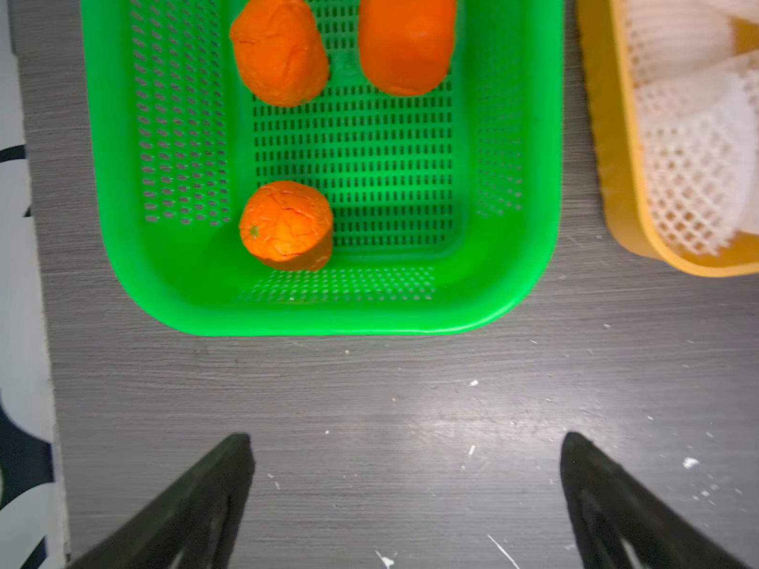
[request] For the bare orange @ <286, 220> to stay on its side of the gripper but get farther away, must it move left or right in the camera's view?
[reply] Left
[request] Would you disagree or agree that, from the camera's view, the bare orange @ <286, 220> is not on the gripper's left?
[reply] Disagree
